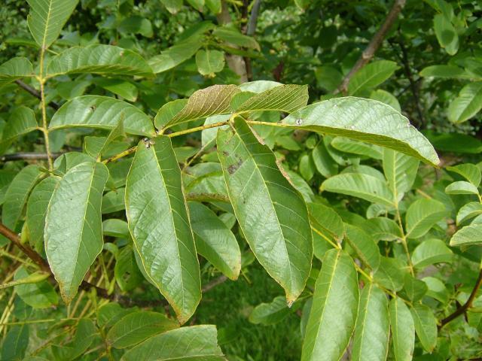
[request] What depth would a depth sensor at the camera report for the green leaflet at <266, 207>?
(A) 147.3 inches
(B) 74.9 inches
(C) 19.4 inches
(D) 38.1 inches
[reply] C
